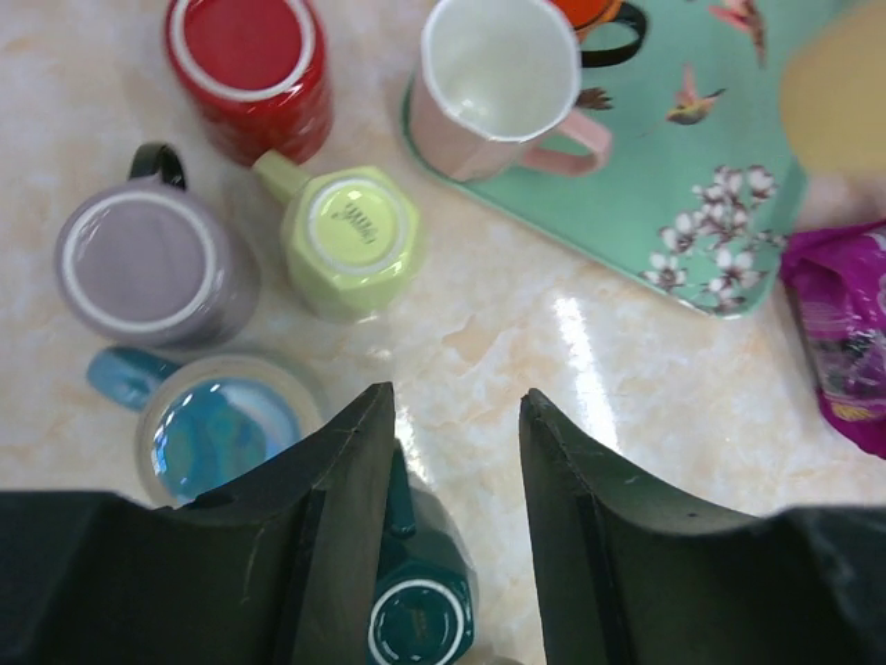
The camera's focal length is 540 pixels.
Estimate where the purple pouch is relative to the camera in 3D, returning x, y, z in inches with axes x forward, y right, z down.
(14.5, 10.4, -1.8)

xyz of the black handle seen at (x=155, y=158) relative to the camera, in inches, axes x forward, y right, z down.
(11.5, -6.3, -3.7)

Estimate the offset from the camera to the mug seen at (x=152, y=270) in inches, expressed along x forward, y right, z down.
(10.5, -5.8, -1.2)

